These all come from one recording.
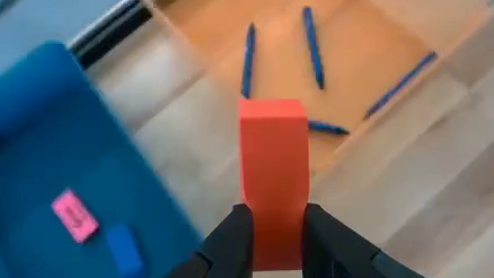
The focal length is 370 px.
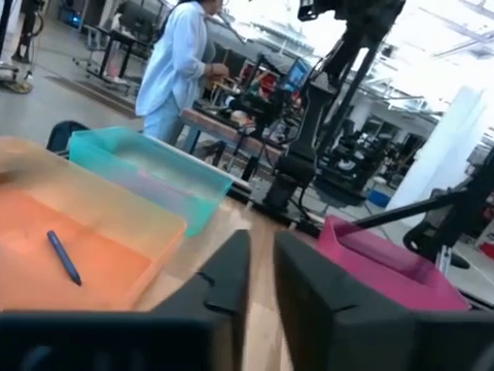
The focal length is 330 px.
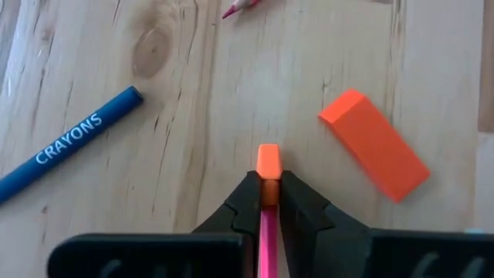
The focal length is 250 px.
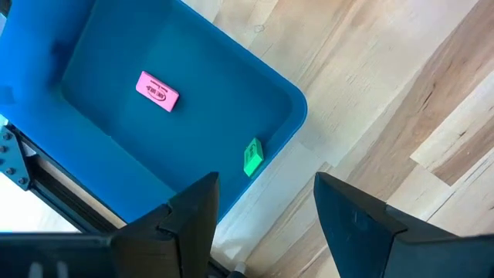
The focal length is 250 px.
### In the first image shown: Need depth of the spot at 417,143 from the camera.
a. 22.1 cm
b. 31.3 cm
b

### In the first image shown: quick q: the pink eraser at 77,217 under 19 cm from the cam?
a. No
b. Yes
a

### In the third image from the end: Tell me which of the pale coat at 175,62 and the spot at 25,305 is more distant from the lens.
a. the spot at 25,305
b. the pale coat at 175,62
b

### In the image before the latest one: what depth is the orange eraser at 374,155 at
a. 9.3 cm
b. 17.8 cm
a

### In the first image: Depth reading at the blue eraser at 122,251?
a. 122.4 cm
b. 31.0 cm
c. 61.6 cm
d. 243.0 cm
b

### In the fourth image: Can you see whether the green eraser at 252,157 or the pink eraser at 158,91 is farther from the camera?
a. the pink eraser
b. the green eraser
a

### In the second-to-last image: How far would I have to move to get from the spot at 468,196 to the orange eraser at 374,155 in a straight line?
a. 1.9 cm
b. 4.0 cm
b

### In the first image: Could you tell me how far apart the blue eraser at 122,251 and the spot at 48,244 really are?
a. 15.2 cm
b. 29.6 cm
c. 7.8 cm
c

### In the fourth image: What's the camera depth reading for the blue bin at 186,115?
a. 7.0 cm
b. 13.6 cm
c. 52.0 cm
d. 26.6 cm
d

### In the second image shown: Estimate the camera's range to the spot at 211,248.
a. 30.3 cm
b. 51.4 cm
b

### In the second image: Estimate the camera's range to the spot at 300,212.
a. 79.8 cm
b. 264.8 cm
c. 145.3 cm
a

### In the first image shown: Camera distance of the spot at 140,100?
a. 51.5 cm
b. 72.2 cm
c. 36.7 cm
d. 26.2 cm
c

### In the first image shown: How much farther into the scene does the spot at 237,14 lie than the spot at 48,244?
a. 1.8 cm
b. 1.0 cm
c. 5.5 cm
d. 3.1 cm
c

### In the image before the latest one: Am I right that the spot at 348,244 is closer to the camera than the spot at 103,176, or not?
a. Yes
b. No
a

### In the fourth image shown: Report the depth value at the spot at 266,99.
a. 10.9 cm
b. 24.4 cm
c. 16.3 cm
b

